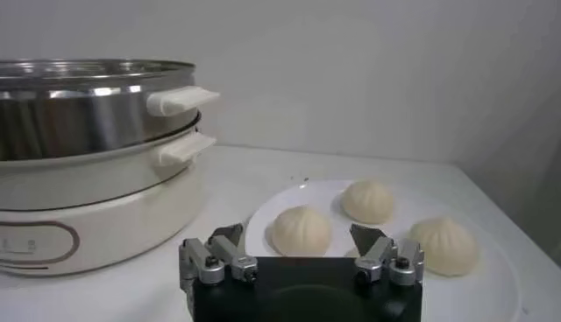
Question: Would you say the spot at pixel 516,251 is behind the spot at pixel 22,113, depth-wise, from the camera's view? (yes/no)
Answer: Yes

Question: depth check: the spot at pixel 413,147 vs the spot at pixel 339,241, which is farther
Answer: spot at pixel 413,147

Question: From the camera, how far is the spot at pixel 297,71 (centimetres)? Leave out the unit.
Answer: 63.8

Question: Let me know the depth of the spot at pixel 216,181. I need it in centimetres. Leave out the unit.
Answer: 55.5

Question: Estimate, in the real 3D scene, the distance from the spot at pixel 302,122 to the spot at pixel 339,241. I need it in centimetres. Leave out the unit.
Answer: 35.1

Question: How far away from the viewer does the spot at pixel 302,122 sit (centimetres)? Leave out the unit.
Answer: 67.8

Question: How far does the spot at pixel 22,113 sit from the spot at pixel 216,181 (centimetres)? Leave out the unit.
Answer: 33.7

